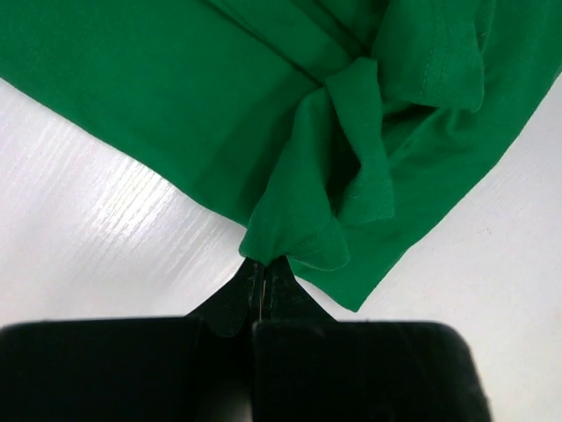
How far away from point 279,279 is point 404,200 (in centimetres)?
10.6

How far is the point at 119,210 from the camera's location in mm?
187

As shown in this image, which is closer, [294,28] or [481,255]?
[294,28]

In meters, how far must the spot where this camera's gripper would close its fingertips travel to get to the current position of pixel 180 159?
0.070

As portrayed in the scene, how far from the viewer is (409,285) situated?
237mm

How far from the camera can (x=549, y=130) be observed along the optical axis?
0.211 m

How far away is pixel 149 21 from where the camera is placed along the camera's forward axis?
0.500 feet

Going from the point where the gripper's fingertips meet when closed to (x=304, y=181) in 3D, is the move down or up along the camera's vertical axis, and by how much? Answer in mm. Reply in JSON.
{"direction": "up", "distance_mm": 29}

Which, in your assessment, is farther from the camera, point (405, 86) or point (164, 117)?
point (164, 117)

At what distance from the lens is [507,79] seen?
0.161 meters

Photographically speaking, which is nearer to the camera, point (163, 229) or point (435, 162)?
point (435, 162)

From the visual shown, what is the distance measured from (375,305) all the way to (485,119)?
5.33 inches

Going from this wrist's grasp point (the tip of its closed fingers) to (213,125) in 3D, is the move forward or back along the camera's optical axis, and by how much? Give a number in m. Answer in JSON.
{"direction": "forward", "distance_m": 0.023}

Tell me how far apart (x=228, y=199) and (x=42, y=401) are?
0.159 metres

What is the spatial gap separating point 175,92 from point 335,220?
0.099m

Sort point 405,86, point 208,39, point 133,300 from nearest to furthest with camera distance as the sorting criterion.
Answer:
point 405,86 < point 208,39 < point 133,300

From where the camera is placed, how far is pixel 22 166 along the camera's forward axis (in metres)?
0.172

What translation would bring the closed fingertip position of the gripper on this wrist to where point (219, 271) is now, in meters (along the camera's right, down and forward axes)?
(-0.033, 0.017, 0.060)

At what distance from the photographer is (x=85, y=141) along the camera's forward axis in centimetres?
17.3

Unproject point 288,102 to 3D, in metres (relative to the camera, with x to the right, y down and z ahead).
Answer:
(0.003, -0.058, 0.175)

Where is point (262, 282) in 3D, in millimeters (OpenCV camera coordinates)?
(-6, 20, 103)

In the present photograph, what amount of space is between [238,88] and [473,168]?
0.130 meters

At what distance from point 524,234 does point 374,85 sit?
0.577ft

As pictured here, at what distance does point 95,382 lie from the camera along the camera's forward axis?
0.100 ft

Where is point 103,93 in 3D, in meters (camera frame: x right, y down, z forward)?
(-0.085, -0.058, 0.160)

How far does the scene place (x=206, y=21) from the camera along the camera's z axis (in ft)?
0.511

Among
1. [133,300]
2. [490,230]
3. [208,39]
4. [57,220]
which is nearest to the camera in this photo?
[208,39]
